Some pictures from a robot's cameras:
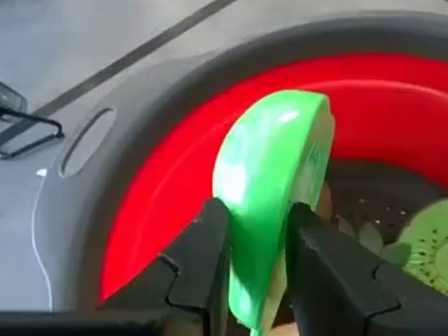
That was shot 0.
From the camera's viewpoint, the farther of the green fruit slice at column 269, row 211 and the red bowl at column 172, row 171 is the red bowl.
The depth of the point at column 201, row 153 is 193 millimetres.
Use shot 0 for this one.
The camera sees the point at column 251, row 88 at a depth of 191 millimetres.
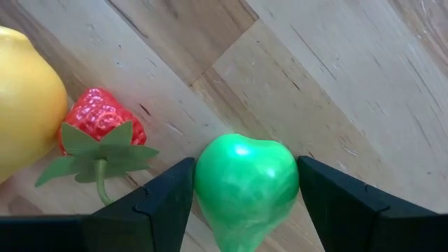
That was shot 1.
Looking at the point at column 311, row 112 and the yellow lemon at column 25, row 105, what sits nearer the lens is the yellow lemon at column 25, row 105.
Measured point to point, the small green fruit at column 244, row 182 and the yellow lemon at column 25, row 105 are 78 millimetres apart.
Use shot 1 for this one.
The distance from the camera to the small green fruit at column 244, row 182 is 87 millimetres.
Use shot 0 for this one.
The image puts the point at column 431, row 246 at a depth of 172 millimetres.
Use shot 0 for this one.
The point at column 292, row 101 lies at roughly 107 millimetres from the camera.
